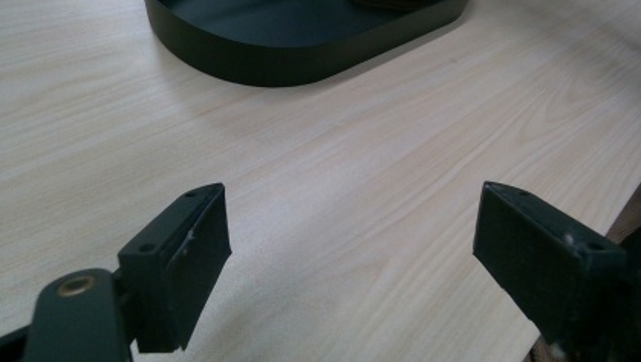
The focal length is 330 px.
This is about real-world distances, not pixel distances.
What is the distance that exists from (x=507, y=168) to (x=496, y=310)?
9.2 centimetres

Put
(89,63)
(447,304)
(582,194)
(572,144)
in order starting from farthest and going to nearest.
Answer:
(572,144), (582,194), (89,63), (447,304)

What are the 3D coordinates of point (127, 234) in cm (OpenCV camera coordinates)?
(-8.2, 2.3, 14.1)

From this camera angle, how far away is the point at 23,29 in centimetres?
18.7

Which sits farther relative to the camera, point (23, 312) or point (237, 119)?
point (237, 119)

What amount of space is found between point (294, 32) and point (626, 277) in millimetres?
224

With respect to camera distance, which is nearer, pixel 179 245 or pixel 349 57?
pixel 179 245

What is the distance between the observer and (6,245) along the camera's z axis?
13.0 cm

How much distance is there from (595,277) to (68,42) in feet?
0.83

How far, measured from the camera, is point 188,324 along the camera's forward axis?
0.242 ft

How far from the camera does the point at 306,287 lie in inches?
5.66

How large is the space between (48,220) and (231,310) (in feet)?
0.28

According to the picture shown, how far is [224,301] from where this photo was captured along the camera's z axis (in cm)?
13.5

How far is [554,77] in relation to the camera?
273 millimetres

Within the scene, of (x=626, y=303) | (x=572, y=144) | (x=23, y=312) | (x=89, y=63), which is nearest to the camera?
(x=626, y=303)

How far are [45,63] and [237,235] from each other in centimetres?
14.5

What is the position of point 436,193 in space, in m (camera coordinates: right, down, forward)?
(0.065, 0.007, 0.185)

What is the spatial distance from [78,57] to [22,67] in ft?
0.09

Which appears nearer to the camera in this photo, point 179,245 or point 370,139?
point 179,245

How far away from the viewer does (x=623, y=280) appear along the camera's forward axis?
0.06 metres

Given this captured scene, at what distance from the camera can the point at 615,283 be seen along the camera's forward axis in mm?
62

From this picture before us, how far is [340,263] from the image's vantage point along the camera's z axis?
0.15 metres

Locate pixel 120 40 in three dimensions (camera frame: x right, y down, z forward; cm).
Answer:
(-12.0, -8.4, 19.7)
